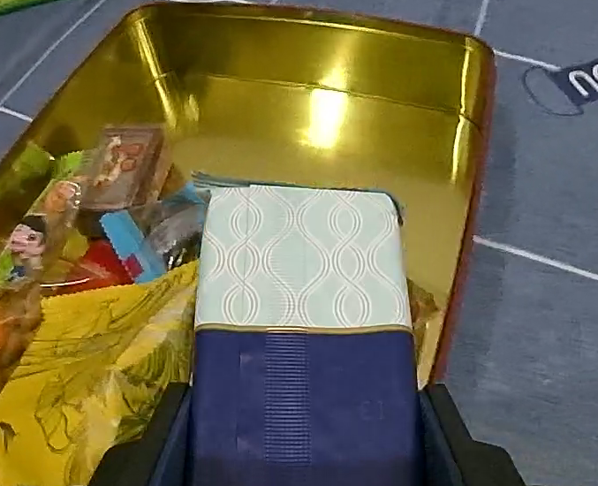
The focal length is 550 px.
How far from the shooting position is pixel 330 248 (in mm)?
135

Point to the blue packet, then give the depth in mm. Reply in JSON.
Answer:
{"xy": [305, 357], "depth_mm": 117}

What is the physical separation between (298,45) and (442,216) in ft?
0.342

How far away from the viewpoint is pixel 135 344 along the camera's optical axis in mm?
129

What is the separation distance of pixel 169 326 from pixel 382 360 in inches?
2.07

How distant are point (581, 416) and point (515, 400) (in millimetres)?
26

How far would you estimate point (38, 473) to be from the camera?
0.379 ft

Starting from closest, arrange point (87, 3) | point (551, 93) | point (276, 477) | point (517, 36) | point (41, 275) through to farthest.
1. point (276, 477)
2. point (41, 275)
3. point (551, 93)
4. point (517, 36)
5. point (87, 3)

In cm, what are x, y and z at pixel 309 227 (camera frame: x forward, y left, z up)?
(13.9, -0.3, 0.4)

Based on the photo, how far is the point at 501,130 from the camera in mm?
240

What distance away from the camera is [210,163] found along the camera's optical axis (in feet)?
0.804

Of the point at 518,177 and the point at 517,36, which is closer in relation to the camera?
the point at 518,177

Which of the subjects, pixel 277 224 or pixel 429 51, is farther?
pixel 429 51

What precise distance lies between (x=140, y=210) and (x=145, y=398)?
0.097m

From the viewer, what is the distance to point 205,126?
0.849 ft

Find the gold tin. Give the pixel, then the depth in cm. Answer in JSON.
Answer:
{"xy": [309, 83], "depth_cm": 26.2}

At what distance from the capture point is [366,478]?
3.96 inches

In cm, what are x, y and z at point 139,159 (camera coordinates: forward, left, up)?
(22.2, 6.7, 3.5)

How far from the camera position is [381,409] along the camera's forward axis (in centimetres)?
11.0
